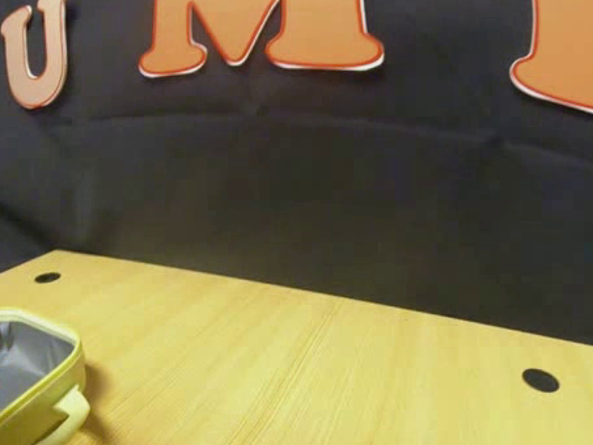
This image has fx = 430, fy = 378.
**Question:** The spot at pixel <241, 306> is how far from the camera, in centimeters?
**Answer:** 61.5 centimeters.

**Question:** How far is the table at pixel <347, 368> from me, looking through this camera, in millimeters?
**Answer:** 470 millimeters.

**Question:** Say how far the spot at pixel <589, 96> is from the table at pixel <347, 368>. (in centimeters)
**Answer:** 50.9 centimeters.

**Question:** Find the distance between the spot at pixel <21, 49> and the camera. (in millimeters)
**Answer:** 691 millimeters.

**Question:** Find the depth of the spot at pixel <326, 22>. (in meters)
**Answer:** 0.508 meters.

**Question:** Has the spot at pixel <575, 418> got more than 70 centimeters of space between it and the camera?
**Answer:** Nope.

